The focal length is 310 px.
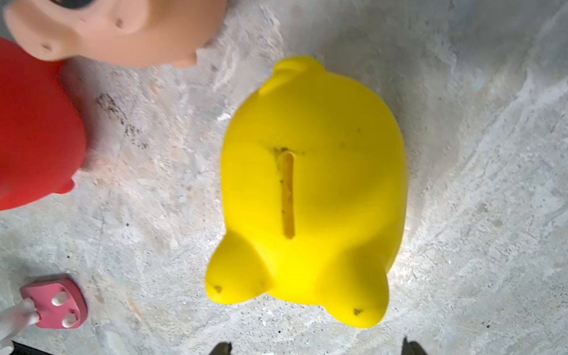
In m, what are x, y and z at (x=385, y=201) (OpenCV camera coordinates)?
(0.044, 0.010, 0.128)

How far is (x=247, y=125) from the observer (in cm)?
13.5

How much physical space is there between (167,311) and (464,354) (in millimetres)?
263

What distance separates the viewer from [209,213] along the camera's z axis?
265 mm

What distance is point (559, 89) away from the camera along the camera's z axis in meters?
0.17

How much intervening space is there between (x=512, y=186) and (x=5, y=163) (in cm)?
32.3

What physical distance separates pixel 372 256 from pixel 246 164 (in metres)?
0.06

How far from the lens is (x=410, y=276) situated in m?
0.22

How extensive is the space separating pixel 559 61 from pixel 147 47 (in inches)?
8.88

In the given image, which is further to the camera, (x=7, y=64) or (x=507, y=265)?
(x=7, y=64)

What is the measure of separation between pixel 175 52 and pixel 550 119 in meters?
0.22

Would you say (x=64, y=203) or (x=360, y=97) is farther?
(x=64, y=203)

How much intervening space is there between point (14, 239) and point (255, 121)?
1.151ft

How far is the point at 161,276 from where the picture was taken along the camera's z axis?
0.30 metres

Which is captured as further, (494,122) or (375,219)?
(494,122)

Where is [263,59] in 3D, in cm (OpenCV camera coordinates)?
(-1.3, -7.7, 22.0)

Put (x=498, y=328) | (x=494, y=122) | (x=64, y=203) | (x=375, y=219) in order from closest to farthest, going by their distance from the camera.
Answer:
(x=375, y=219), (x=494, y=122), (x=498, y=328), (x=64, y=203)

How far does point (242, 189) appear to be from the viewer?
13.3 cm

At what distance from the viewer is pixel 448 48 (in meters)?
0.18

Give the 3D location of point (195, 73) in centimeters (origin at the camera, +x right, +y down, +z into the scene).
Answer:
(-6.4, -7.2, 23.8)

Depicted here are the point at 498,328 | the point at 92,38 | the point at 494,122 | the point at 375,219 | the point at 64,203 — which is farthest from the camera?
the point at 64,203

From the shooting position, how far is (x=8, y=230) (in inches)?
13.53

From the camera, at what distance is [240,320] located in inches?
11.18
